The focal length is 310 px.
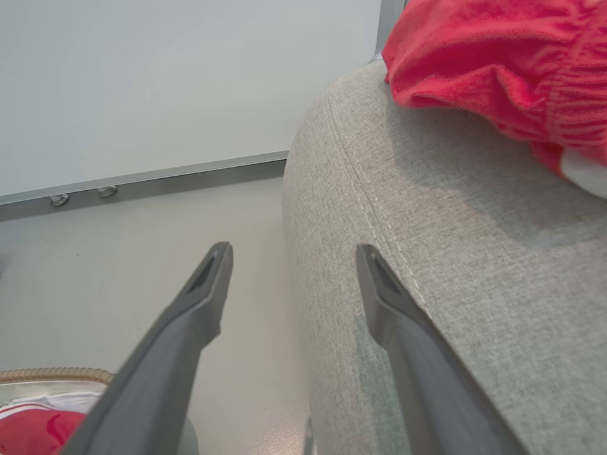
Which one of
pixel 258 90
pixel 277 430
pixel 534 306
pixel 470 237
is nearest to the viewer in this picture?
pixel 534 306

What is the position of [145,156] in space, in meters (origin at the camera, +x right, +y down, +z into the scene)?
(-0.286, -0.129, 0.543)

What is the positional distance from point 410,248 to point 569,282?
54 millimetres

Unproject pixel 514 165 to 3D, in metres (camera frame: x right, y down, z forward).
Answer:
(0.092, -0.027, 0.140)

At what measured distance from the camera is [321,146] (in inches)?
8.49

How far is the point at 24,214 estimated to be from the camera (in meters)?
0.61

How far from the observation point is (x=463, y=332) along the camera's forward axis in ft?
0.37

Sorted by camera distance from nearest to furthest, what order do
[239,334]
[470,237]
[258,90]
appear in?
1. [470,237]
2. [239,334]
3. [258,90]

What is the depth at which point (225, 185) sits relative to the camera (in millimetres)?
647

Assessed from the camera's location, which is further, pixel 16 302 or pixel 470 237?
pixel 16 302

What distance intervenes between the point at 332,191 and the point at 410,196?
5.0 centimetres

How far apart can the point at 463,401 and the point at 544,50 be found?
0.10 m

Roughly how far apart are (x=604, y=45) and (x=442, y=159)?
7.8 centimetres

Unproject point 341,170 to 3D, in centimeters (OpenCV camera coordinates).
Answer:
(2.3, -3.4, 18.9)

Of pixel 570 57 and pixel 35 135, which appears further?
pixel 35 135

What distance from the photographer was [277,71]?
1.575 ft

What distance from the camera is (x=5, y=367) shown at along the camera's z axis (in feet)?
1.35

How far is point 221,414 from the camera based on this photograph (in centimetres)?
37.8

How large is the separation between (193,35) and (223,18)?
0.05 meters

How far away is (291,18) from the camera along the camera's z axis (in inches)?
16.90

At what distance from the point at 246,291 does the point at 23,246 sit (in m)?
0.47

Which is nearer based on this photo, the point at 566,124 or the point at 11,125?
the point at 566,124

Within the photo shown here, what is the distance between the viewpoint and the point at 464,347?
0.362ft
